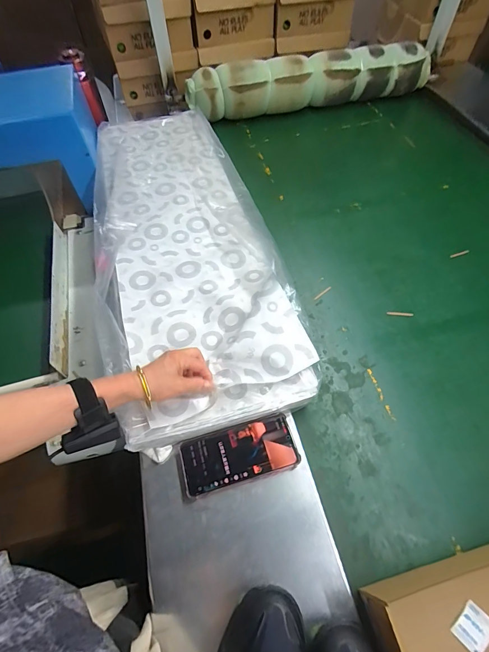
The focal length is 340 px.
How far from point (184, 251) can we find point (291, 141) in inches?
24.22

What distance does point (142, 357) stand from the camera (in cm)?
53.9

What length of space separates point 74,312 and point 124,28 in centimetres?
85.1

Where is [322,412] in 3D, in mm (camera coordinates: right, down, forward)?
(128, 142, 561)

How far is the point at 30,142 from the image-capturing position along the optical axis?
75.3 centimetres

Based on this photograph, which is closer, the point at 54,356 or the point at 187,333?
the point at 187,333

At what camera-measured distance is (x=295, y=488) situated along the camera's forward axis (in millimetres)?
474

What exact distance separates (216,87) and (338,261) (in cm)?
68.4

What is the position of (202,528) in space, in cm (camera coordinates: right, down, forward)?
(-5.6, 26.6, 44.6)

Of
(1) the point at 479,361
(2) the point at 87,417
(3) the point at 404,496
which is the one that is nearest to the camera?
(2) the point at 87,417

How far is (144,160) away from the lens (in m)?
0.865

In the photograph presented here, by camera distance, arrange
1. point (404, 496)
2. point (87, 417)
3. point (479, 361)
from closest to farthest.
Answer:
point (87, 417)
point (404, 496)
point (479, 361)

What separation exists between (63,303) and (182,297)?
1.040 ft

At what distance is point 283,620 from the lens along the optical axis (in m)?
0.351

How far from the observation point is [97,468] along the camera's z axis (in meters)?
0.898

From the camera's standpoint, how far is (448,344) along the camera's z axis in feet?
2.035

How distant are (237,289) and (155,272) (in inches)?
6.43

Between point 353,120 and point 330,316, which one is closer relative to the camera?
point 330,316

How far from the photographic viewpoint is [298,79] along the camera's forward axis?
1.057 meters

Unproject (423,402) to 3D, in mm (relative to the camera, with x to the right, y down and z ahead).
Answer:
(296, 126, 561)

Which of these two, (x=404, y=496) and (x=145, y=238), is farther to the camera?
(x=145, y=238)

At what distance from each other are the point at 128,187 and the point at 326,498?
76.8 cm

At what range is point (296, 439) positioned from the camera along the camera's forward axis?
0.507 metres
